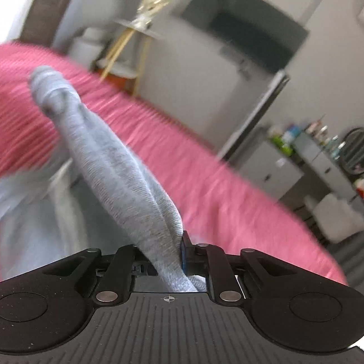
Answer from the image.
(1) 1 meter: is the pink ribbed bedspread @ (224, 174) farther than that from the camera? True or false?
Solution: False.
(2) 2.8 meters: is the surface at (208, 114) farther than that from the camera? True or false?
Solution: False.
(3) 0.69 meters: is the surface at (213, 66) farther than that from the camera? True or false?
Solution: True.
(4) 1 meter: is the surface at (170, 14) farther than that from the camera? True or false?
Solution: True.
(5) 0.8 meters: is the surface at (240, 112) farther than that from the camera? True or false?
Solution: True.
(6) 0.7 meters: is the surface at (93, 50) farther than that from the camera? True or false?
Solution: True.
